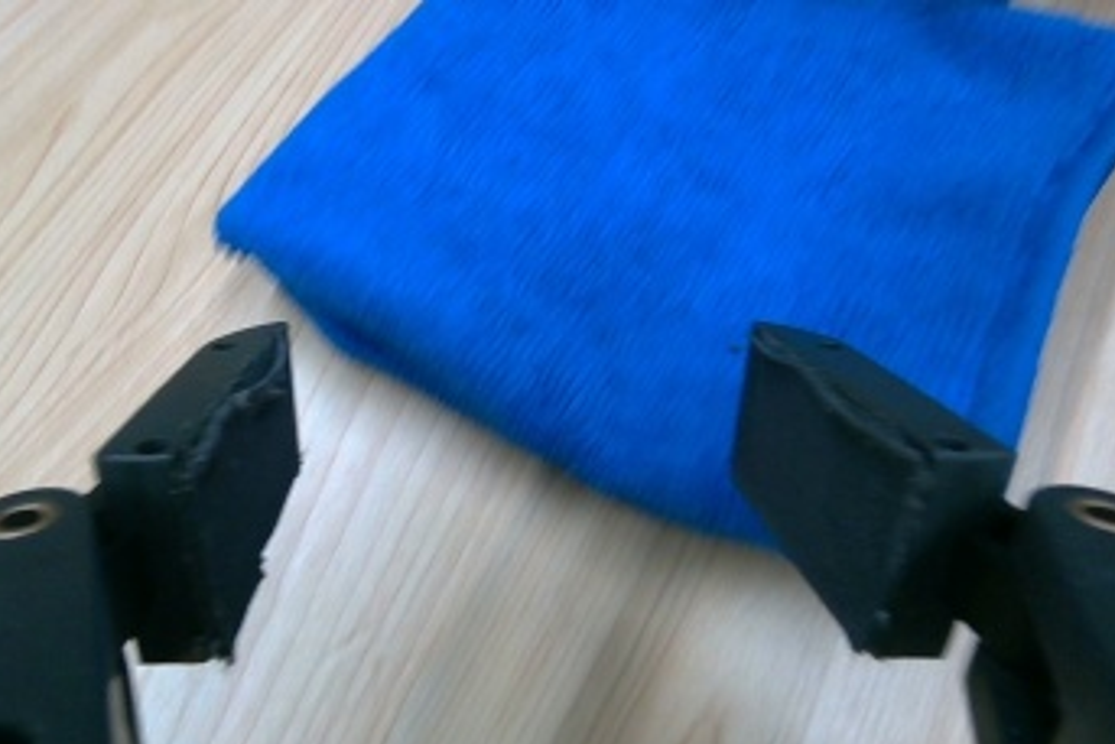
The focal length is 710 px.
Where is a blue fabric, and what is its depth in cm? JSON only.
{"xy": [593, 180], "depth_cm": 16.6}
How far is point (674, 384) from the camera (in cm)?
14.3
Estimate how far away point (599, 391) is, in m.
0.14
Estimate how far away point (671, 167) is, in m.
0.17
